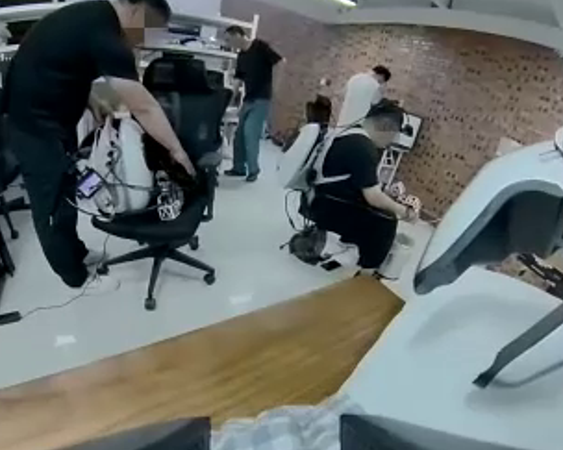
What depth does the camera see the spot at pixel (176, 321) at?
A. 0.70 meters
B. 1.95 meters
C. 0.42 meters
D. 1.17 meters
D.
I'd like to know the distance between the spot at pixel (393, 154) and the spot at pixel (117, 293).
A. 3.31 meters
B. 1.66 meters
A.
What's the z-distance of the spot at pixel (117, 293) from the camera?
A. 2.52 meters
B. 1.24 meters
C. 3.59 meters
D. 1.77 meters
B.
